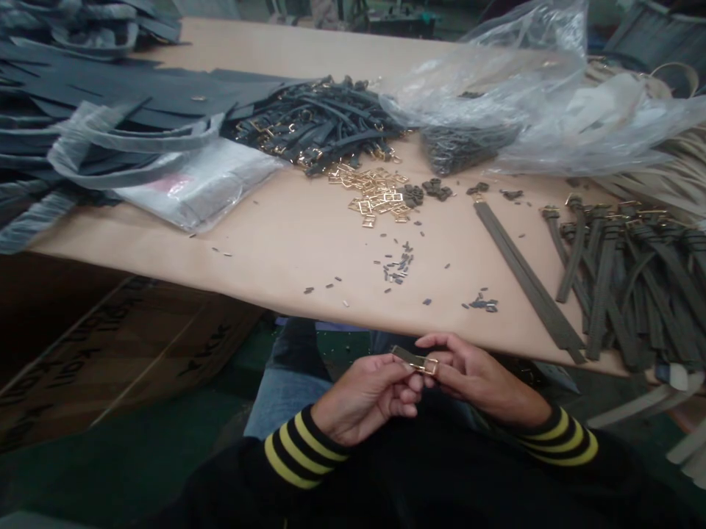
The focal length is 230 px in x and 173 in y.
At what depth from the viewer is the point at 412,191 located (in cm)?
39.0

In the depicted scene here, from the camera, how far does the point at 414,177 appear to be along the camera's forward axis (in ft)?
1.380

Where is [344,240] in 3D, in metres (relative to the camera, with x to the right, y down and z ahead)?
(-0.010, -0.047, 0.353)

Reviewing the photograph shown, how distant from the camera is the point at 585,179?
15.08 inches

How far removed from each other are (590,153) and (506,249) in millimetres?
275

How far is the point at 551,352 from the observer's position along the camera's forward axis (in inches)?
9.47

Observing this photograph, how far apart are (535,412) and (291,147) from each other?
56.4cm

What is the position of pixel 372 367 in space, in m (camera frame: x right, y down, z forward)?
(0.021, 0.139, 0.231)

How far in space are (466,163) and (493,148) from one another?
0.200 feet

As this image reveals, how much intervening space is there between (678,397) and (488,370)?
235mm

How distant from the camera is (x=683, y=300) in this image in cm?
22.9

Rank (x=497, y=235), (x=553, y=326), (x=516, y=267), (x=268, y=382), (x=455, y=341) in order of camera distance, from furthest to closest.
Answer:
(x=268, y=382) > (x=497, y=235) > (x=516, y=267) > (x=553, y=326) > (x=455, y=341)

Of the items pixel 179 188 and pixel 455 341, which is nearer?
pixel 455 341

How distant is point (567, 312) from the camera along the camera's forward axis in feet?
0.863

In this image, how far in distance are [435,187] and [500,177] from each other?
0.139 m

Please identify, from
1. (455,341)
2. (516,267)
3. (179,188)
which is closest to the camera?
(455,341)

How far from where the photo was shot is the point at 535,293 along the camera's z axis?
279 mm

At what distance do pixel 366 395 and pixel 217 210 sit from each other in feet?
1.297

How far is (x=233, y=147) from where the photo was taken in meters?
0.423

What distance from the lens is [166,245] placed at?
14.70 inches

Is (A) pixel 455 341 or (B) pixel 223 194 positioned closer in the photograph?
(A) pixel 455 341

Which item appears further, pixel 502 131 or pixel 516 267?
pixel 502 131

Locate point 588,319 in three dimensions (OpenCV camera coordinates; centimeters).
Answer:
(28.9, 9.0, 25.1)
